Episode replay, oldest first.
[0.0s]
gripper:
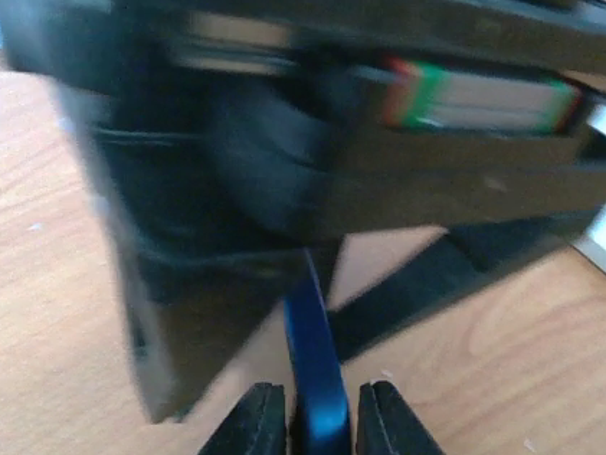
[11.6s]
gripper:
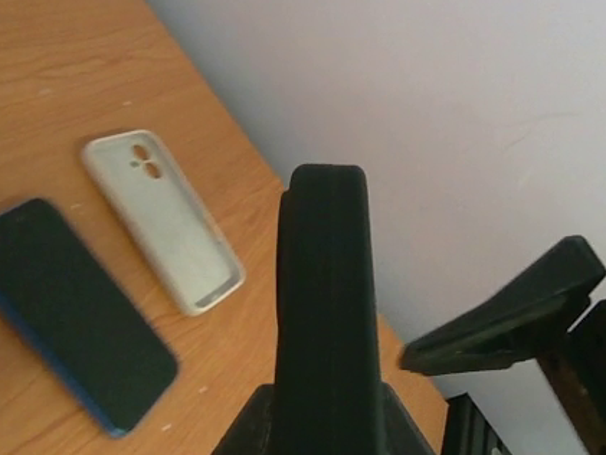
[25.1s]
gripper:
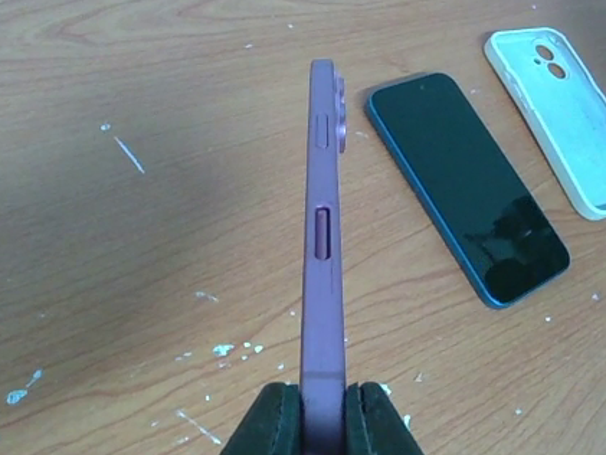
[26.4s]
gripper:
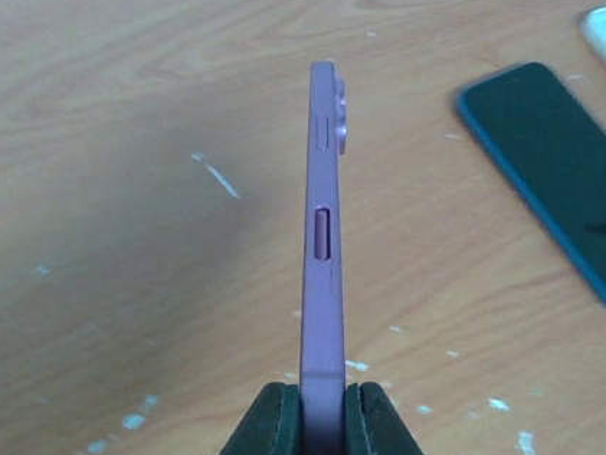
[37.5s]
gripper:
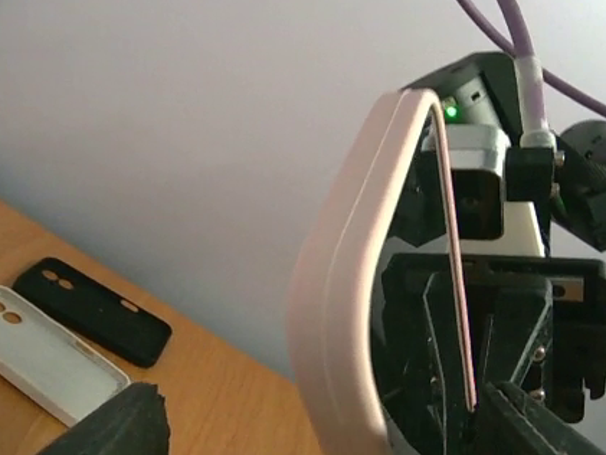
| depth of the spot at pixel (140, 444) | 8.4cm |
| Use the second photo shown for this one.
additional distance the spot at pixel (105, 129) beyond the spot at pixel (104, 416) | 12.4cm |
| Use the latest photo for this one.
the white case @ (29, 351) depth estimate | 46.3cm |
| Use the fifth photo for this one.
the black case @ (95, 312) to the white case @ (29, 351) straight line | 9.8cm |
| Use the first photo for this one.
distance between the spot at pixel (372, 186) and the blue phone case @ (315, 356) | 4.4cm |
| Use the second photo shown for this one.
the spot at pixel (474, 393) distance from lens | 70.3cm |
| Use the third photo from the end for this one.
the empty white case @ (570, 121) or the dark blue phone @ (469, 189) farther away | the empty white case |
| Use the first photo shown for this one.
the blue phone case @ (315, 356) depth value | 9.4cm |
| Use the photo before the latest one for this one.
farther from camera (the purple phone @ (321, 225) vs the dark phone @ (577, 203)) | the dark phone |
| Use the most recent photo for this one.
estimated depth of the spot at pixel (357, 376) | 8.3cm |
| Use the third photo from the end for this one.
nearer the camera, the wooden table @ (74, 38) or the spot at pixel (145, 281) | the spot at pixel (145, 281) |
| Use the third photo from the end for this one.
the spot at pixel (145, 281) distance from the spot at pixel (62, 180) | 6.2cm |
